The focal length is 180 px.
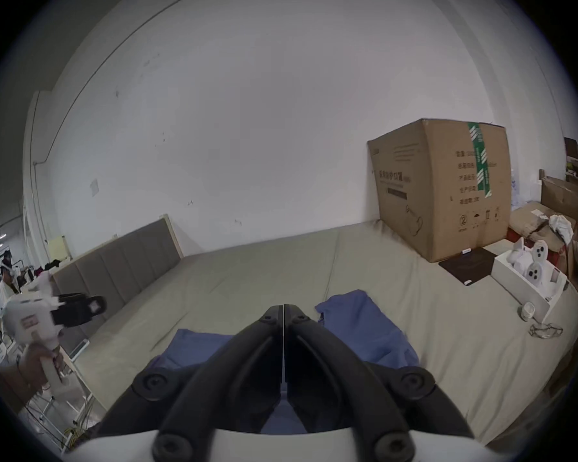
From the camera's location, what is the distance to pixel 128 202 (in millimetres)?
1260

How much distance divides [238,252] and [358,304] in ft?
2.745

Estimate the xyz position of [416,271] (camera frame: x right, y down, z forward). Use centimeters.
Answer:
(43.8, 13.6, 52.1)

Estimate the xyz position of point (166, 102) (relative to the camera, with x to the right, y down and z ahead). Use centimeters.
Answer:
(-93.3, -99.9, 96.9)

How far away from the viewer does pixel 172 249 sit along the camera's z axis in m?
1.231

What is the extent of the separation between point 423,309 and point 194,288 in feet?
2.947

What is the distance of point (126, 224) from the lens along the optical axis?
1338mm

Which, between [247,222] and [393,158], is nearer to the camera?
[393,158]

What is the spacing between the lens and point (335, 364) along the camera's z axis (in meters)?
0.056

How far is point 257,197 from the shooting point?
115.9 centimetres

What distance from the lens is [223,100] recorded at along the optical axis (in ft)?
3.163

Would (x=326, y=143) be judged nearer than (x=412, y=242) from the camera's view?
No

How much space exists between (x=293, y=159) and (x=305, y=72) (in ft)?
1.955

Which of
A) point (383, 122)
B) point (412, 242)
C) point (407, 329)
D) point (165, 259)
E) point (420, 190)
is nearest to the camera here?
point (407, 329)

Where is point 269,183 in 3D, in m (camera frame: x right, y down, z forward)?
(-0.121, -0.297, 1.126)

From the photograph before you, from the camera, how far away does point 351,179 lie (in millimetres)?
1071

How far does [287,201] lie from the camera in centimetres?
115.1

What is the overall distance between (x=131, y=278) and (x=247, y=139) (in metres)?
1.131

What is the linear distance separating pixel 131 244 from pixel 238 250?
2.374ft

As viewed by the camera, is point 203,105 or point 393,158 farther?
point 203,105

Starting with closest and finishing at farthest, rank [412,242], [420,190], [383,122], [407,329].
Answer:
[407,329] < [420,190] < [412,242] < [383,122]

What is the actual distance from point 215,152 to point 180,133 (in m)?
0.344

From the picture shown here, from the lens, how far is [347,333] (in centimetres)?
38.5
